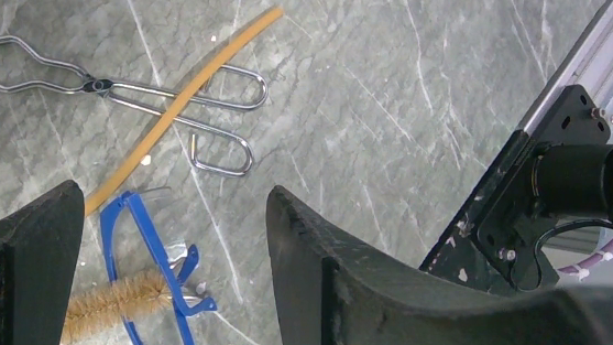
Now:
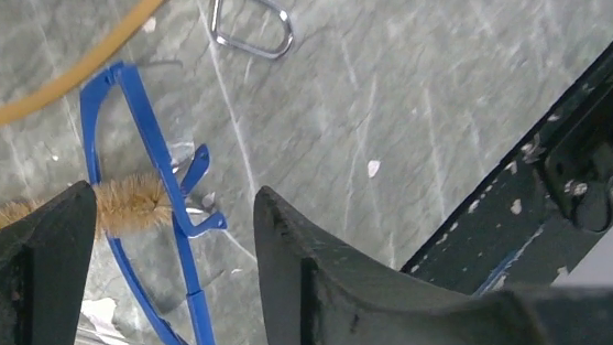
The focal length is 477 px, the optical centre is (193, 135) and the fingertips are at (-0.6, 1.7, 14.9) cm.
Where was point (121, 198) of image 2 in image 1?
[133, 290]
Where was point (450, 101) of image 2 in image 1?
[386, 193]
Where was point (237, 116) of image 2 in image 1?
[217, 220]
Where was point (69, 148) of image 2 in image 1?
[93, 255]
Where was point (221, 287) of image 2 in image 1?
out of view
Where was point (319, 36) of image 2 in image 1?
[273, 155]
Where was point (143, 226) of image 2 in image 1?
[151, 311]
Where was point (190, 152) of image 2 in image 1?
[183, 251]
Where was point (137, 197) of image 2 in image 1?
[144, 288]
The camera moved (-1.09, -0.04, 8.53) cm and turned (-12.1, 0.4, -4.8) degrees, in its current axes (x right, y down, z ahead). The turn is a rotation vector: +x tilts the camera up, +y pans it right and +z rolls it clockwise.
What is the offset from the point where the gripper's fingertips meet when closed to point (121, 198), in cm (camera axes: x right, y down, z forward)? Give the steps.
Same point in image 1: (133, 290)
Lens distortion: small
Corrected for the turn = (133, 290) rotated by (12.1, -0.4, 4.8) degrees = (124, 179)
Shift in y = 179 - 198 = -19 px
Pixels from centre = 179 - 135 = 44 px
Depth = (focal length × move down - pixels from centre × move ahead) / shift = (477 × (-0.04) - 44 × 8.53) / (-19) = (-19.08 - 375.32) / (-19) = -394.4 / (-19) = 20.8 cm
Right of the camera = (x - centre x) × depth / focal length = (121 - 193) × 20.8 / 477 = -3.1 cm
Down from the camera = (y - centre y) × depth / focal length = (198 - 135) × 20.8 / 477 = 2.7 cm
From the fingertips = (right, down, depth) - fingertips = (-3.1, 2.7, 20.8) - (-0.6, 1.7, 14.9) = (-2.5, 1.0, 5.9) cm
Would closing now pinch that exact spot? no
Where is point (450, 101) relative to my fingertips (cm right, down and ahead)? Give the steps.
Same point in image 1: (386, 193)
Lens distortion: small
Corrected for the turn = (386, 193) rotated by (12.1, -0.4, 4.8) degrees = (380, 108)
Shift in x = 380 - 450 = -70 px
Pixels from centre = 380 - 193 = 187 px
Depth = (focal length × move right - pixels from centre × move ahead) / shift = (477 × (-1.09) - 187 × 8.53) / (-70) = (-519.93 - 1595.11) / (-70) = -2115.04 / (-70) = 30.2 cm
Right of the camera ≈ 16.4 cm
Down from the camera ≈ -2.1 cm
From the fingertips = (right, down, depth) - fingertips = (16.4, -2.1, 30.2) - (-0.6, 1.7, 14.9) = (17.0, -3.8, 15.3) cm
Would closing now pinch that exact spot? no
